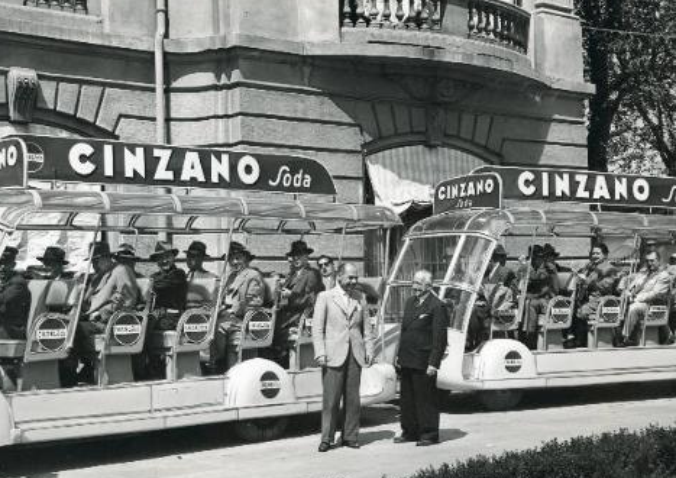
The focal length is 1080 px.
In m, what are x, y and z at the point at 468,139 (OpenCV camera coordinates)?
(2.52, -1.92, 21.01)

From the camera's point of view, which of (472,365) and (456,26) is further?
(456,26)

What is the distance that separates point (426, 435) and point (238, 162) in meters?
3.78

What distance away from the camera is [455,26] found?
1978 centimetres

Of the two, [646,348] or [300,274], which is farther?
[646,348]

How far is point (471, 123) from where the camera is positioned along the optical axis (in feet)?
68.9

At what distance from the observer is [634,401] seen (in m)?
15.3

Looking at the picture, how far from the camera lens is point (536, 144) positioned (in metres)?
22.4

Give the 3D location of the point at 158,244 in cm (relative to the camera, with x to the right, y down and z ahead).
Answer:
(-212, 6, 1272)

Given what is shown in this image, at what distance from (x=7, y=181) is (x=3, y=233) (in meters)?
0.84

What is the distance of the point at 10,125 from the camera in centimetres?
1618

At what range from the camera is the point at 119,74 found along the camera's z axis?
57.1ft

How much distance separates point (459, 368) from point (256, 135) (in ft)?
19.3

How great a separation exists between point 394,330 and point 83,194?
569 cm

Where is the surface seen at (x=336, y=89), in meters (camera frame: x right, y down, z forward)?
(-0.03, -2.60, 18.83)

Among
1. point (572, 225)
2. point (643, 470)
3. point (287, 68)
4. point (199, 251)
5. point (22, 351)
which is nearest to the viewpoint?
point (643, 470)

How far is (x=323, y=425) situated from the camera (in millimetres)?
11307

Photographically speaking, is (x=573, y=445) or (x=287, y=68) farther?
(x=287, y=68)

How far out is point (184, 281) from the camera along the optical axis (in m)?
12.3

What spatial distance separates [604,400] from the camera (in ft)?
51.0

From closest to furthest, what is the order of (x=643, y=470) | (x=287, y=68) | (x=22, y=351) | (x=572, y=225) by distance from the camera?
(x=643, y=470), (x=22, y=351), (x=572, y=225), (x=287, y=68)

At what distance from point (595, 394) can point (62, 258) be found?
8.41 metres

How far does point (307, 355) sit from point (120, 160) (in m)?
3.34
